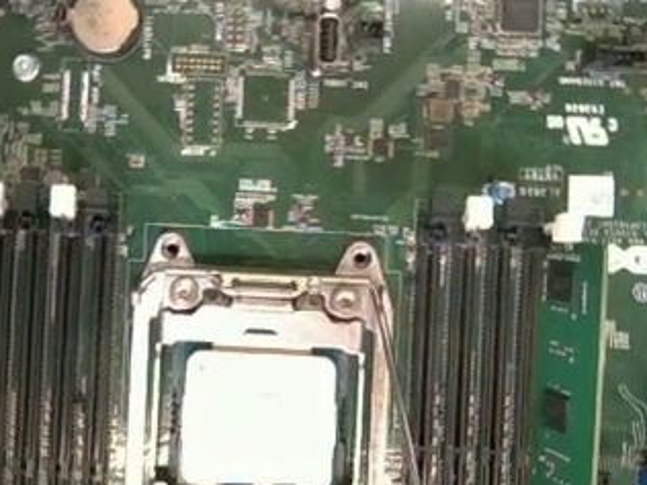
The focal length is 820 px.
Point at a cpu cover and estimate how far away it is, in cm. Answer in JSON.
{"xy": [252, 297], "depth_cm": 23.3}
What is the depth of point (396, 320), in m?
0.237
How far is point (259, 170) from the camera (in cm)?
24.0
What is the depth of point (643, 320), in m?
0.235
